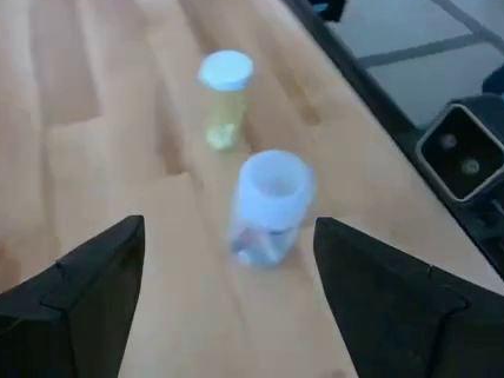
Please estimate the fingertips' distance from the yellow bottle at pixel (224,100). [metres] Return JSON.
Answer:
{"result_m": 0.118}
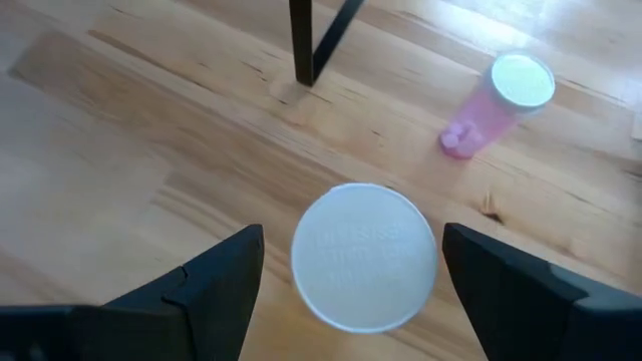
Please estimate the fingertips' distance from the orange white-capped bottle. [metres] Return JSON.
Answer:
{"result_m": 0.016}
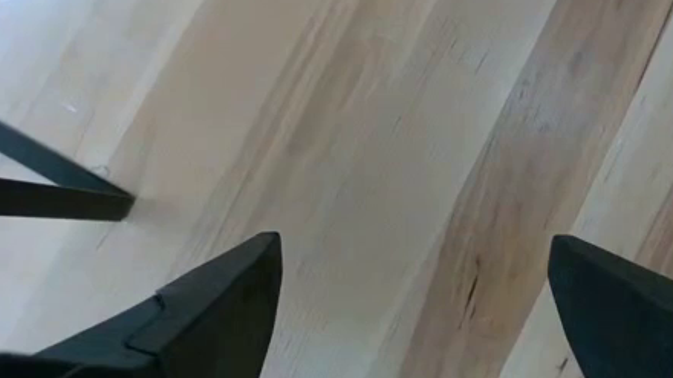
Please estimate the fingertips' distance from the black shelf leg at pixel (2,192). [metres] Return JSON.
Answer:
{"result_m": 0.132}
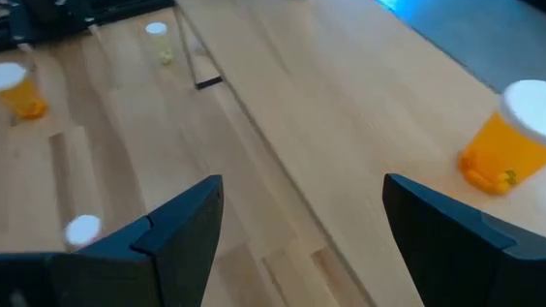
Please estimate the fingertips' distance from the white cap. [metres] Return JSON.
Answer:
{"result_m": 0.147}
